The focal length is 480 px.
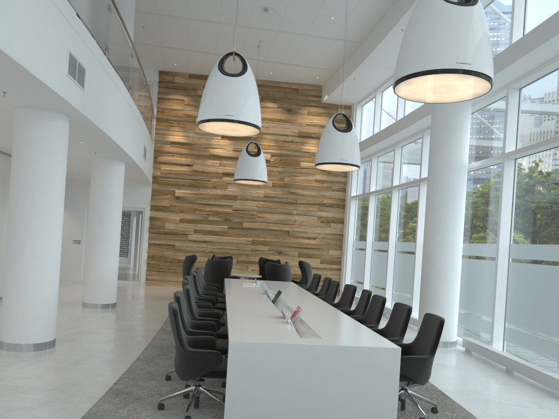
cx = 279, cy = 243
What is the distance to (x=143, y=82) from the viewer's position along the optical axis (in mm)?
11051

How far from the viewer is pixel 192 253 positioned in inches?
598

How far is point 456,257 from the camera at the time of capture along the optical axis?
820 centimetres

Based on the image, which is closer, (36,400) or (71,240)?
(36,400)

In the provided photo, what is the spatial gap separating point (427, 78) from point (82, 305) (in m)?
8.61

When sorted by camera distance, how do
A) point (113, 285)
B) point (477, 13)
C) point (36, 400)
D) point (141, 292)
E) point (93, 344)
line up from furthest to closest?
point (141, 292), point (113, 285), point (93, 344), point (36, 400), point (477, 13)

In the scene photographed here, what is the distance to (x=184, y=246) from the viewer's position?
49.7ft

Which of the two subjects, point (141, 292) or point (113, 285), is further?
point (141, 292)

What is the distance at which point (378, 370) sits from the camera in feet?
13.8

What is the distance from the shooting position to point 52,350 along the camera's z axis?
248 inches

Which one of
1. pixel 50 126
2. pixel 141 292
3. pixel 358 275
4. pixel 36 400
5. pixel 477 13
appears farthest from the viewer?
pixel 358 275

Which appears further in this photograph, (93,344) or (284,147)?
(284,147)

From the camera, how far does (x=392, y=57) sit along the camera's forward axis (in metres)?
11.4

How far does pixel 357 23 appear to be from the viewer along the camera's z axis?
1105 centimetres

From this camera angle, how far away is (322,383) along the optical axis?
4.14 metres

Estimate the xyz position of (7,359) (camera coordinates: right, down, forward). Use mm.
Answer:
(-3216, 1381, 5721)

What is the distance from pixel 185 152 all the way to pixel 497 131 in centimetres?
970

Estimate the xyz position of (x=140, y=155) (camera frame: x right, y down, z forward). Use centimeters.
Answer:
(-314, -197, 1093)

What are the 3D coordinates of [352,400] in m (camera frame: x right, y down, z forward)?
(0.63, 1.36, 4.18)

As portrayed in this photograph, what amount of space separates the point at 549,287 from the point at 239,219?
33.3 feet

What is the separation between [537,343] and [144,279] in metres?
11.5

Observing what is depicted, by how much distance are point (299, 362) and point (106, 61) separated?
559 cm

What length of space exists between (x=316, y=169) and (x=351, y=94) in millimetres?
2542
